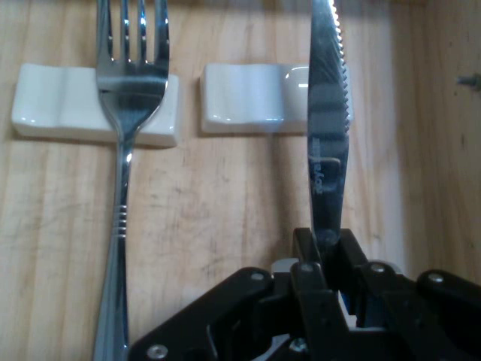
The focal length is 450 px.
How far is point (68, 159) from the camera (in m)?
0.225
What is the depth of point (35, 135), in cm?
22.2
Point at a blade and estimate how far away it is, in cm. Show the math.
Pixel: (328, 124)
Edges: (307, 126), (348, 126)
Size in pixels = 348 - 307 = 41 px
True size: about 1.5 cm
Depth = focal length * true size / size in pixels = 450 * 1.5 / 41 = 16.5 cm
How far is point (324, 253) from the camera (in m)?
0.172
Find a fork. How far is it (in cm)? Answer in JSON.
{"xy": [131, 86], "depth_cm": 21.4}
